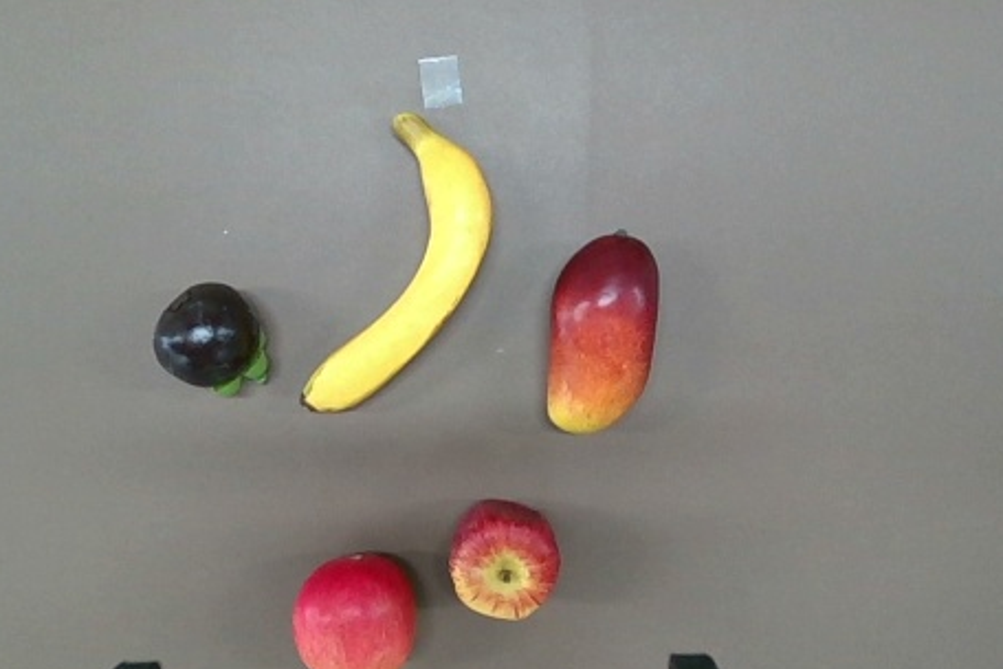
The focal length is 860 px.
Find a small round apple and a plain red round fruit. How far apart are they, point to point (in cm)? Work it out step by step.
Small round apple: pixel (504, 560), depth ≈ 50.0 cm
Plain red round fruit: pixel (353, 610), depth ≈ 49.9 cm
Offset in the image plane ≈ 9.4 cm
Depth offset = 50.0 - 49.9 = 0.1 cm
Distance = √(offset in the image plane² + depth offset²) = √(9.4² + 0.1²) = 9.4 cm
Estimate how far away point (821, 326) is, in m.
0.539
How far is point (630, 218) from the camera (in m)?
0.530
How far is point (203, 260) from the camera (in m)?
0.534
